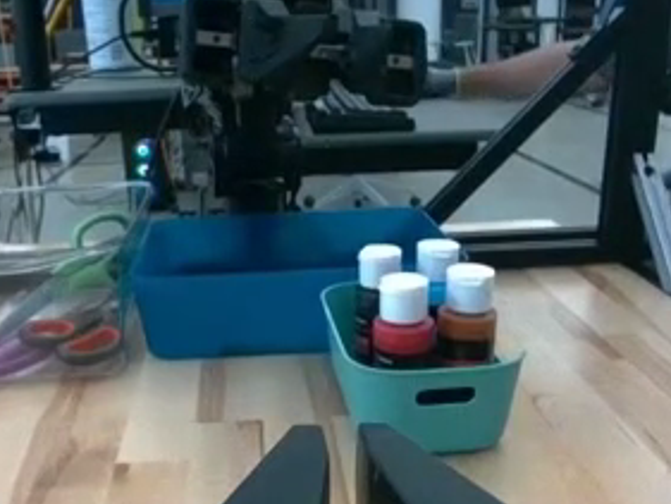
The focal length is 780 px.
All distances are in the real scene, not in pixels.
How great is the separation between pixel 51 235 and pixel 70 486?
1.080 ft

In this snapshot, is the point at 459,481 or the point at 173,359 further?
the point at 173,359

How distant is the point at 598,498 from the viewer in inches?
15.86

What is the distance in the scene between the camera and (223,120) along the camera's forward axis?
0.69 meters

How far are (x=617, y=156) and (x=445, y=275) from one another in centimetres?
35.4

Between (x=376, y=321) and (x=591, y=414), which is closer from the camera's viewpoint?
(x=376, y=321)

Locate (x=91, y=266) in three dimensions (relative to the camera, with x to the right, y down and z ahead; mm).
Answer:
(-169, 10, 523)

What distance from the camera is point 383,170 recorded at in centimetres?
120.6

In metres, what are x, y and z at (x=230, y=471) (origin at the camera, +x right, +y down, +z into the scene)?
(-0.060, 0.125, 0.428)

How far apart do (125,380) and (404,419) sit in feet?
0.73

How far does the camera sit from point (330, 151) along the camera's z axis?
1.20m

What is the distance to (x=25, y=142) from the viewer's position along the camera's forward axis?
1214mm

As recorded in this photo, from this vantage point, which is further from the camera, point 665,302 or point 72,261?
point 665,302

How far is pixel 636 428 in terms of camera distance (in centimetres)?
47.2

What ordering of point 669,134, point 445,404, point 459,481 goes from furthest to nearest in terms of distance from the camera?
point 669,134, point 445,404, point 459,481

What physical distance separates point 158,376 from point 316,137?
718 mm

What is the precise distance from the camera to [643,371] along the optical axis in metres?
0.55

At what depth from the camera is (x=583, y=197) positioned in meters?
0.84

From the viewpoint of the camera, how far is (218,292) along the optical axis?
1.842 feet

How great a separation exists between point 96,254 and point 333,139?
28.45 inches

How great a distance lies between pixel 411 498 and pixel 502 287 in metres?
0.66

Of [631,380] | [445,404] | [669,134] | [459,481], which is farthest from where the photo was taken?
[669,134]

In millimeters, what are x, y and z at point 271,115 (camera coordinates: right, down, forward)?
(-58, -118, 687)
